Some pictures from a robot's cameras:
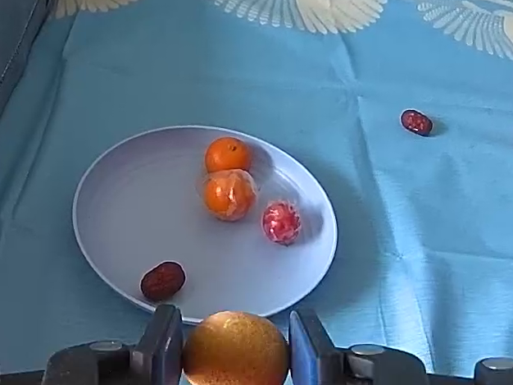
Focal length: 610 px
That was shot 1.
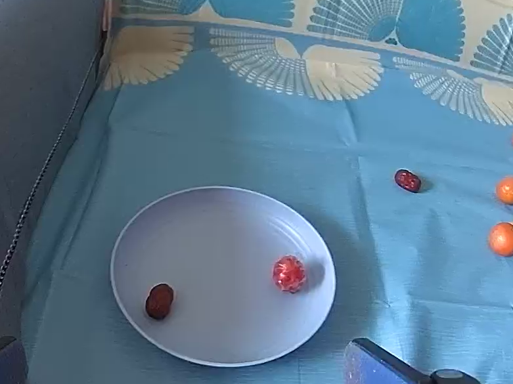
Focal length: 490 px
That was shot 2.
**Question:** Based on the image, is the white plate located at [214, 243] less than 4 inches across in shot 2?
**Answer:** no

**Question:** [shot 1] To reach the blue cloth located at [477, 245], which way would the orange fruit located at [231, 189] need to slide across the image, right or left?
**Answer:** right

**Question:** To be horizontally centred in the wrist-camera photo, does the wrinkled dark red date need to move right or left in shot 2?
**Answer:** right

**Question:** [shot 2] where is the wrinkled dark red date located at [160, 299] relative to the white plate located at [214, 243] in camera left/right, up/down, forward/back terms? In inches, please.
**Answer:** 1.9 to the left, then 1.8 down, then 2.4 back

